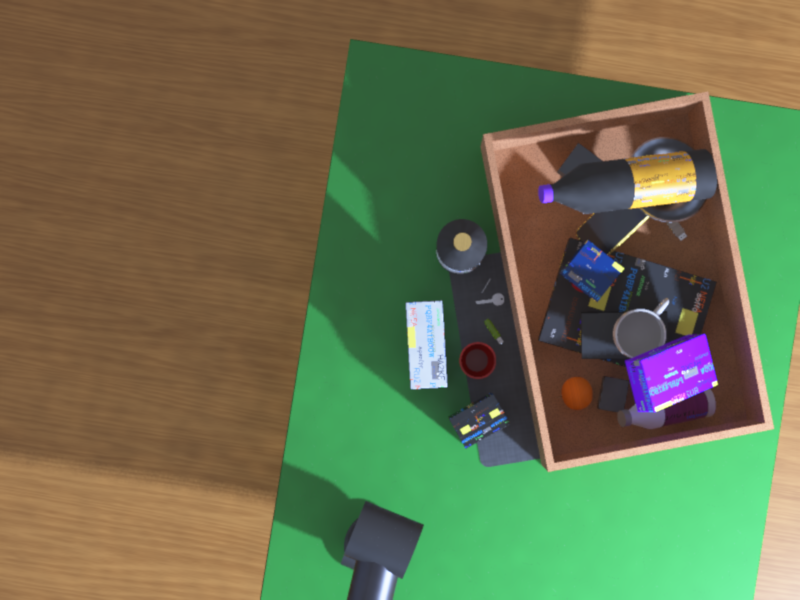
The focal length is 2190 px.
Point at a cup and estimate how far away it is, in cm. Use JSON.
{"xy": [477, 360], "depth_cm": 403.0}
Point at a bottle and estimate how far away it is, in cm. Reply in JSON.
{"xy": [461, 246], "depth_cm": 372.9}
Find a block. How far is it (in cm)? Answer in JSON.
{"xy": [612, 394], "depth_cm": 398.6}
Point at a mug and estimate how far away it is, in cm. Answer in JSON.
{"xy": [640, 331], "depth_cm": 393.4}
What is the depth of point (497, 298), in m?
4.033
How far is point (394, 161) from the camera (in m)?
4.048
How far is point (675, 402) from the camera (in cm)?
381.3
